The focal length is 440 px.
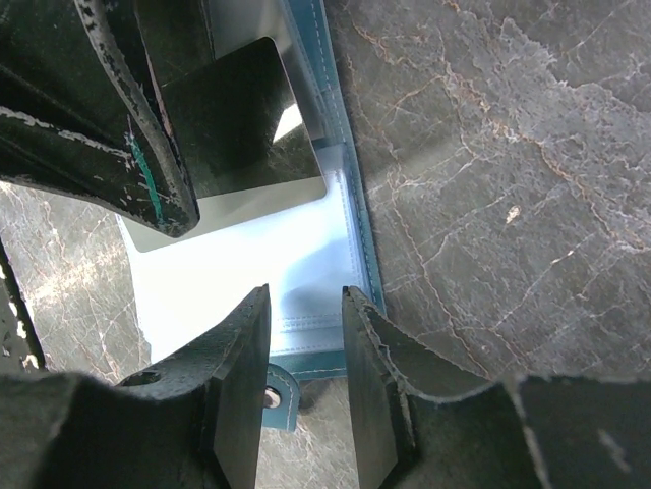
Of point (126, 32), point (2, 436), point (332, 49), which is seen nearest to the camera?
point (2, 436)

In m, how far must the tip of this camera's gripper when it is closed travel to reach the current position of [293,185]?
0.038

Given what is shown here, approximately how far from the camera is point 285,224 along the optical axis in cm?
16.1

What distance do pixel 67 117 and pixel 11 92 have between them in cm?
1.2

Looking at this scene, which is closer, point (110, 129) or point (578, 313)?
point (110, 129)

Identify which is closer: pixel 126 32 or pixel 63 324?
pixel 126 32

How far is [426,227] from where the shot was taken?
0.496ft

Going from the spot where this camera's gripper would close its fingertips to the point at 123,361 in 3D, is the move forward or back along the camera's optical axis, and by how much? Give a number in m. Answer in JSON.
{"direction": "forward", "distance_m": 0.050}

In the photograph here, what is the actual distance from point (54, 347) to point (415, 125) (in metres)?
0.200

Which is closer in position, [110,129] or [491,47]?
[110,129]

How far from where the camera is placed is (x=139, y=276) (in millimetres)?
186

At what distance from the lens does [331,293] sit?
159 millimetres

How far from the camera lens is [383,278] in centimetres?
15.7

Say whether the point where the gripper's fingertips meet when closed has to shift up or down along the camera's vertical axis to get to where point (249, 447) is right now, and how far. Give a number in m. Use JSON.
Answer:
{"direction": "down", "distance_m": 0.030}

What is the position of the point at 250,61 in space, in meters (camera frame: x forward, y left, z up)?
(0.140, 0.024, 0.059)

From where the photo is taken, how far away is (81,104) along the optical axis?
0.328 feet

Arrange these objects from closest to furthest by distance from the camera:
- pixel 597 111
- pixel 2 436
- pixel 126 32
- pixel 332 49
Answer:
pixel 2 436
pixel 126 32
pixel 597 111
pixel 332 49

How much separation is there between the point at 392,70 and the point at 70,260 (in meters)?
0.168

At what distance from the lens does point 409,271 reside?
0.154 m

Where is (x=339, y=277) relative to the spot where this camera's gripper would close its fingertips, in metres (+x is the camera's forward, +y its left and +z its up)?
(0.009, -0.012, 0.005)

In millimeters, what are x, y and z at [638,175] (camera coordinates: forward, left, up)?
(130, -91, 20)

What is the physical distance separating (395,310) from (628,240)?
0.074 meters

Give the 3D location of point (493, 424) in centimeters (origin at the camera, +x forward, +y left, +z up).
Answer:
(3.8, -1.4, -1.5)

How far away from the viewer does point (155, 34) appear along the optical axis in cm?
13.6

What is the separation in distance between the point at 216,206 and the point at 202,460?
0.380ft

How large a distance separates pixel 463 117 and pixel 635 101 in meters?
0.047

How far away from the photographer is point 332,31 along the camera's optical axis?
156 mm
